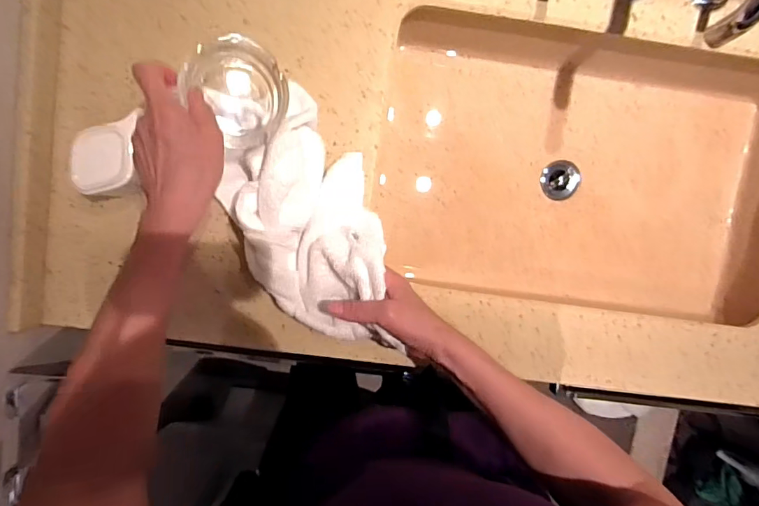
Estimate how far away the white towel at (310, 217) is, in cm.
51.8
